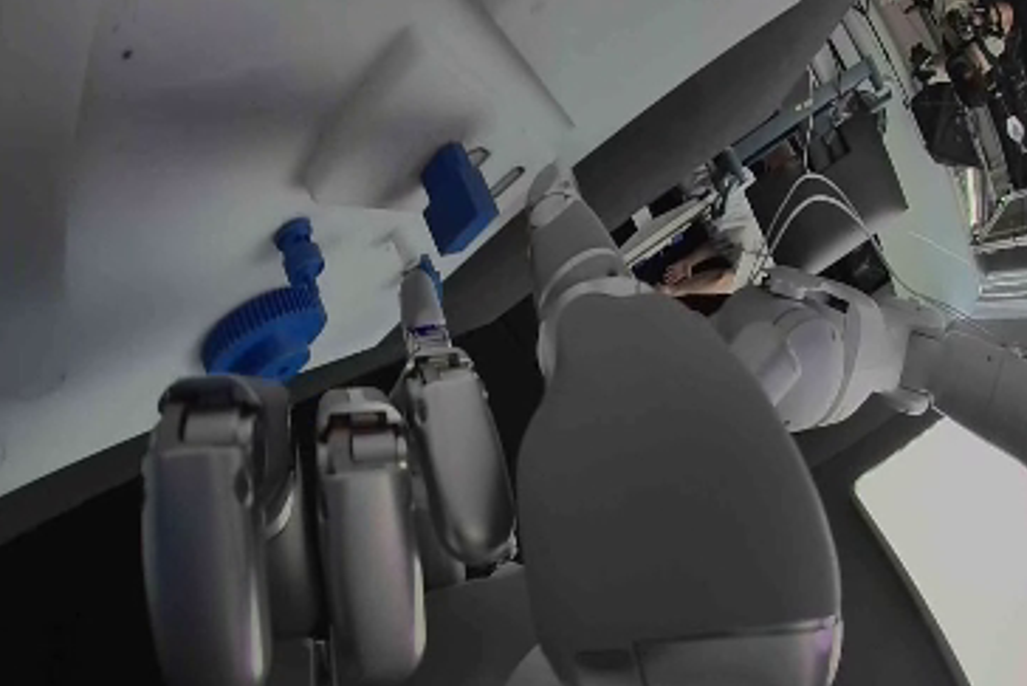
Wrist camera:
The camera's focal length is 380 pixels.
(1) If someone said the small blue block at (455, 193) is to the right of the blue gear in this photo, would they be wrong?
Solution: No.
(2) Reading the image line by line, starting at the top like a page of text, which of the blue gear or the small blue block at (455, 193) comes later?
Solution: The blue gear.
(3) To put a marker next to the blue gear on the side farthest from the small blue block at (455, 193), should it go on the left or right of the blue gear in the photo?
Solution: Left.
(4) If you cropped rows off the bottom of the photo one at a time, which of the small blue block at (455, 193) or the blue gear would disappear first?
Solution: The blue gear.
